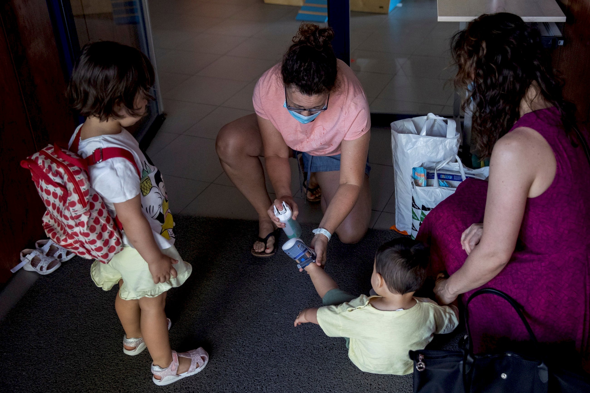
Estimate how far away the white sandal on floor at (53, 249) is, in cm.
214.6
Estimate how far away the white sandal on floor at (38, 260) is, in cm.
209.4
